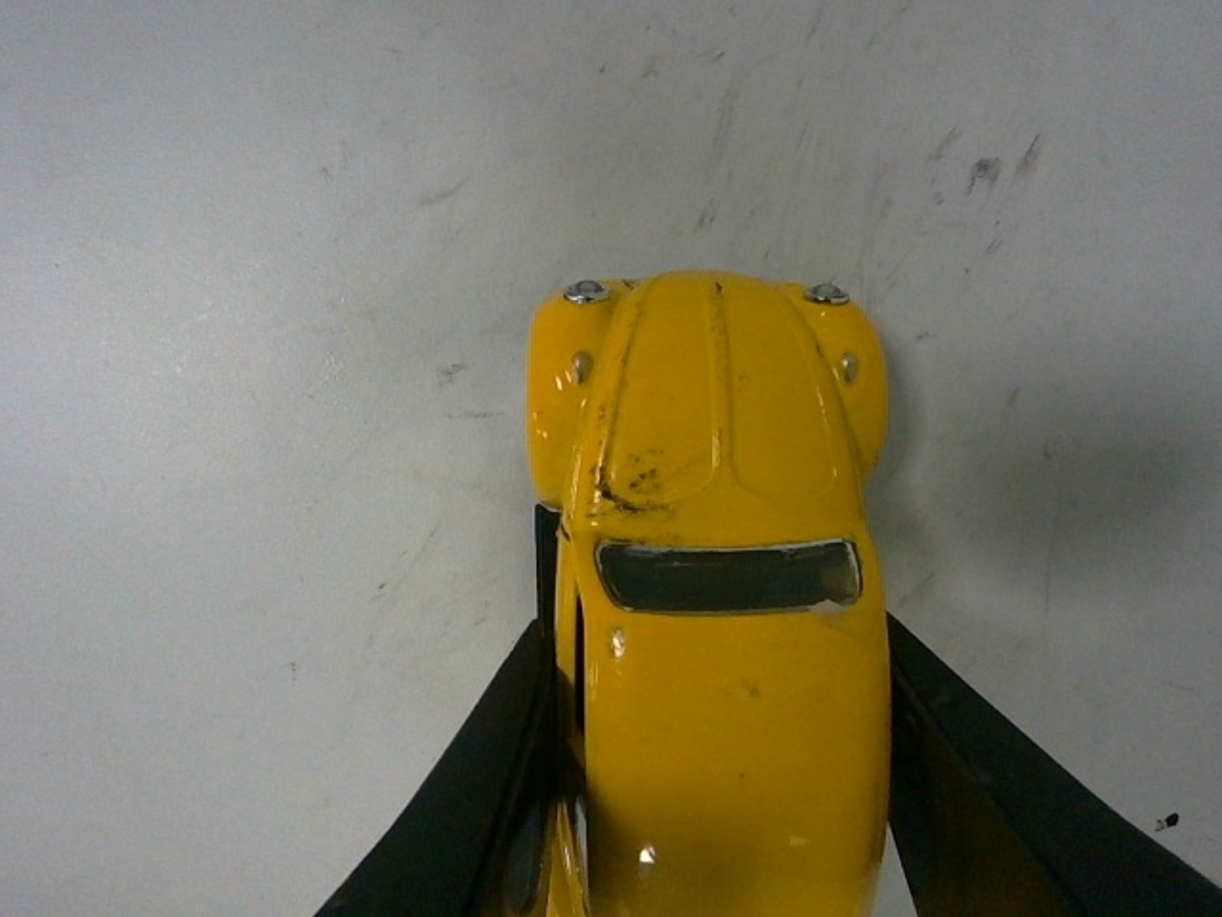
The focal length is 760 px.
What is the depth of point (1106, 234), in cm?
10.7
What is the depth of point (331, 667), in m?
0.111
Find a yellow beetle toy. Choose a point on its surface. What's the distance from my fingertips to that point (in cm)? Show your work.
Where the fingertips would meet: at (671, 638), depth ≈ 10.0 cm
Yellow beetle toy: at (716, 575), depth ≈ 8.0 cm
Forward = object depth - fingertip depth = 8.0 - 10.0 = -2.0 cm
Right of the fingertips ≈ 0.3 cm
Down from the fingertips ≈ -1.1 cm
Total distance = √(forward² + right² + down²) = √((-2.0)² + 0.3² + (-1.1)²) = 2.3 cm
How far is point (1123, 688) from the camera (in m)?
0.117
